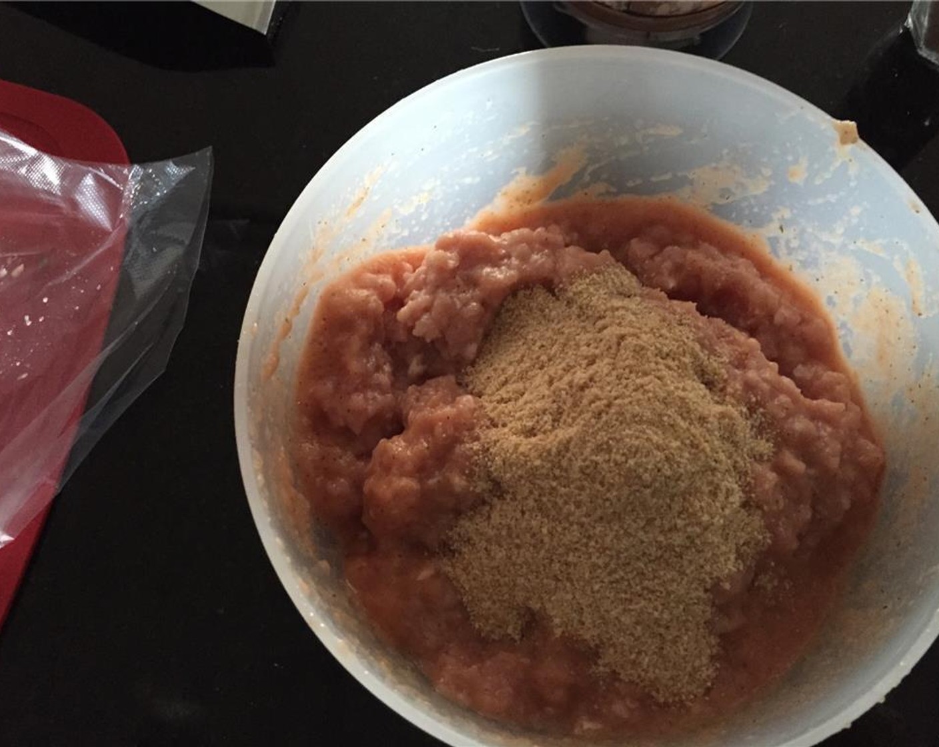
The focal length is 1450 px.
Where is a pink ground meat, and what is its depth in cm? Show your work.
Position in the image: (430, 424)
Opposite edges: (299, 414), (876, 489)
Apparent size = √((876 − 299)² + (489 − 414)²) = 582 px
Actual size ≈ 18.0 cm
Distance from the camera = focal length × actual size / apparent size = 1450 × 18.0 / 582 = 44.8 cm
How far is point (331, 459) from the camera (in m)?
0.45
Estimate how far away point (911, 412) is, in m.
0.46
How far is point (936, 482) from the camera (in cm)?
44.2
